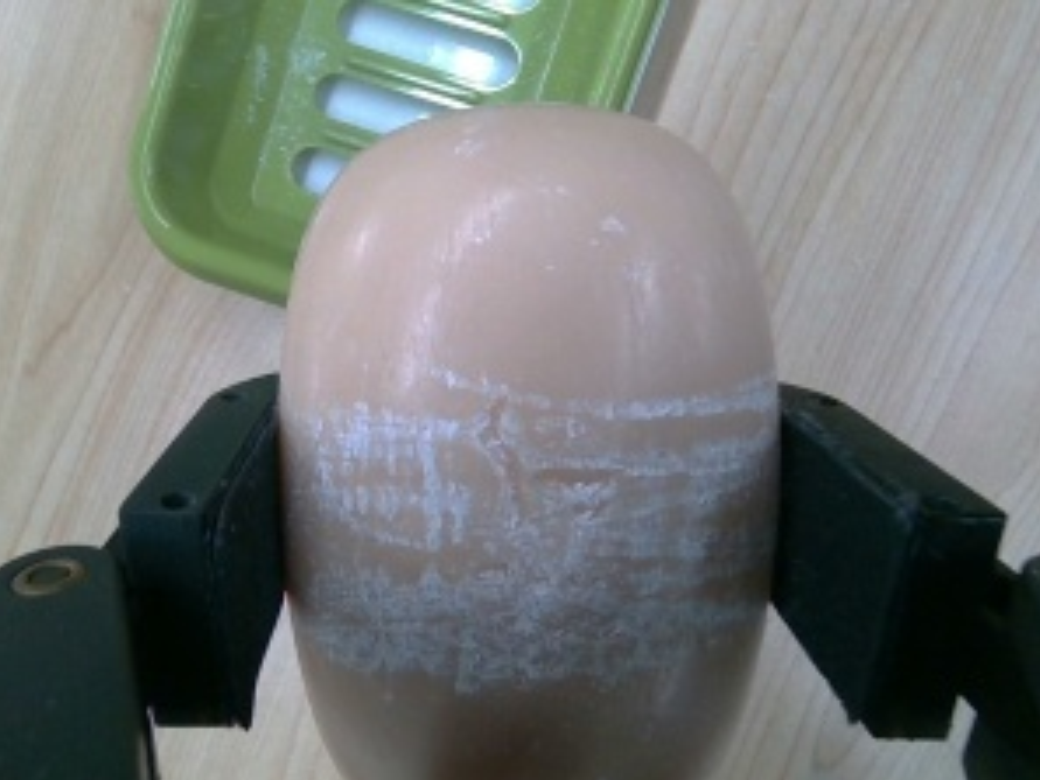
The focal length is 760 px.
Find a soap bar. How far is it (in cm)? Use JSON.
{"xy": [530, 372], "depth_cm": 6.5}
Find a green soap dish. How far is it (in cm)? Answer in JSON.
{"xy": [288, 78], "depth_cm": 17.2}
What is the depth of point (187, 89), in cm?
15.6
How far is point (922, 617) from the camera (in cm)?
6.5
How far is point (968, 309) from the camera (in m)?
0.170
